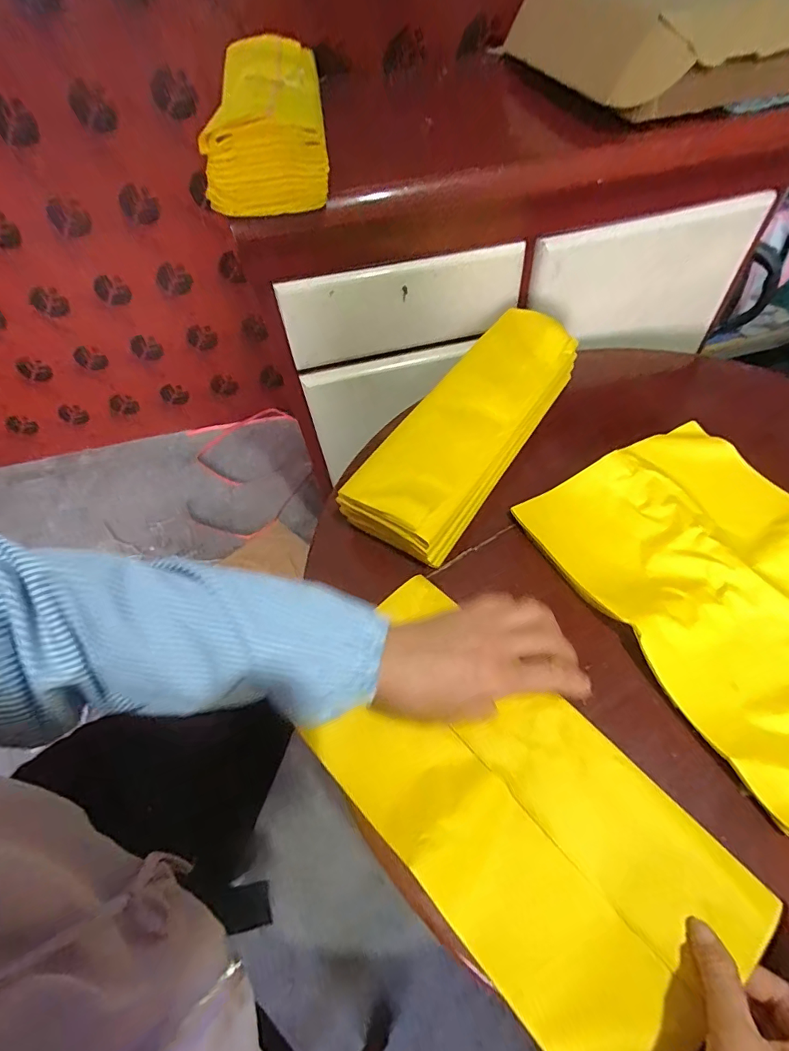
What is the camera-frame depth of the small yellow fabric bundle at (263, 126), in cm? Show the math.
Opposite edges: (263, 34), (263, 218)
Physical size parallel to the image plane ≈ 21.6 cm
Apparent size = 218 − 34 = 184 px
Focal length ≈ 470 px
Depth = focal length × physical size / apparent size = 470 × 21.6 / 184 = 55.2 cm
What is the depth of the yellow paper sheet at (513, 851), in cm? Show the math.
Opposite edges: (338, 717), (692, 1050)
Physical size parallel to the image plane ≈ 38.4 cm
Apparent size = √((692 − 338)² + (1050 − 717)²) = 486 px
Depth = focal length × physical size / apparent size = 470 × 38.4 / 486 = 37.1 cm
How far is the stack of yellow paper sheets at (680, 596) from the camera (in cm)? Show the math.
Opposite edges: (512, 509), (788, 832)
Physical size parallel to the image plane ≈ 40.6 cm
Apparent size = √((788 − 512)² + (832 − 509)²) = 425 px
Depth = focal length × physical size / apparent size = 470 × 40.6 / 425 = 44.9 cm
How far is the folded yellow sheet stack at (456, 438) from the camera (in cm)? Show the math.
Opposite edges: (541, 313), (381, 541)
Physical size parallel to the image plane ≈ 32.5 cm
Apparent size = √((541 − 381)² + (541 − 313)²) = 279 px
Depth = focal length × physical size / apparent size = 470 × 32.5 / 279 = 54.7 cm
